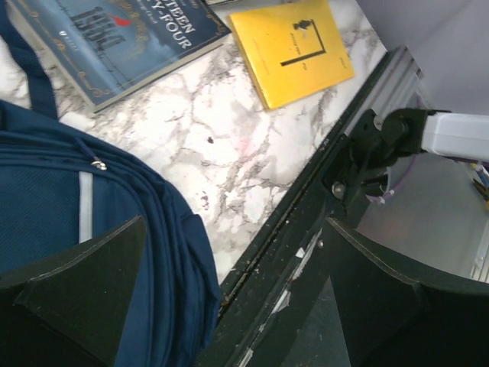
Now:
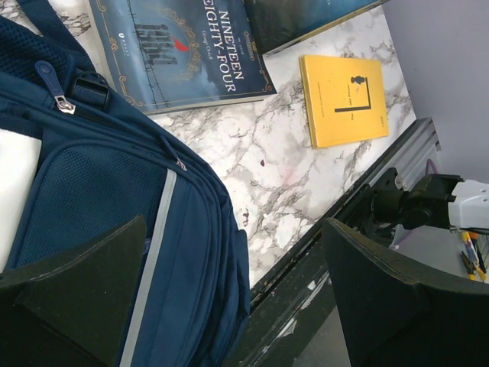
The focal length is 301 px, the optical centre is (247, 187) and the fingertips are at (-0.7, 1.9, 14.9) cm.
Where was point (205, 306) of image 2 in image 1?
[167, 301]
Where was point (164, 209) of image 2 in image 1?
[86, 213]
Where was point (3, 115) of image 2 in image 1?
out of view
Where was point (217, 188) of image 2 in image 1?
[150, 178]
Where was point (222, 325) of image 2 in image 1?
[187, 316]
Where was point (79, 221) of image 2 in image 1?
out of view
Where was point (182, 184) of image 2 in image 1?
[102, 184]
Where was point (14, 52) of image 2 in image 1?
out of view
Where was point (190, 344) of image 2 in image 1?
[162, 342]
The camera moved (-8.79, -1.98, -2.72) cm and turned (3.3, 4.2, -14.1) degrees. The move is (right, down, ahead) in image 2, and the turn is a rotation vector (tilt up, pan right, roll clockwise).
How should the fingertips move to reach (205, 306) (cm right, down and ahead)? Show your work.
In image 1: (167, 301)
Lens distortion: small
With the camera's turn undone = (167, 301) rotated by (-3.3, -4.2, 14.1) degrees = (112, 297)
Shift in x = 112 - 205 = -93 px
Pixels from centre = 112 - 247 = -135 px
Depth = (focal length × move right - pixels from centre × move ahead) / shift = (301 × (-8.79) - (-135) × (-2.72)) / (-93) = (-2645.79 - 367.2) / (-93) = -3012.99 / (-93) = 32.4 cm
Right of the camera ≈ -4.6 cm
Down from the camera ≈ 13.0 cm
Offset = (right, down, depth) - fingertips = (-4.6, 13.0, 32.4) - (-0.7, 1.9, 14.9) = (-3.9, 11.1, 17.5) cm
If I closed now, would that point be between the fingertips? no
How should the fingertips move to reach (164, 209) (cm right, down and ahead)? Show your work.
In image 1: (86, 213)
Lens distortion: small
With the camera's turn undone = (86, 213) rotated by (-3.3, -4.2, 14.1) degrees = (52, 187)
Shift in x = 52 - 164 = -112 px
Pixels from centre = 52 - 247 = -195 px
Depth = (focal length × move right - pixels from centre × move ahead) / shift = (301 × (-8.79) - (-195) × (-2.72)) / (-112) = (-2645.79 - 530.4) / (-112) = -3176.19 / (-112) = 28.4 cm
Right of the camera = (x - centre x) × depth / focal length = (164 - 247) × 28.4 / 301 = -7.8 cm
Down from the camera = (y - centre y) × depth / focal length = (209 - 187) × 28.4 / 301 = 2.1 cm
Offset = (right, down, depth) - fingertips = (-7.8, 2.1, 28.4) - (-0.7, 1.9, 14.9) = (-7.1, 0.2, 13.5) cm
If I closed now, would that point be between the fingertips? no
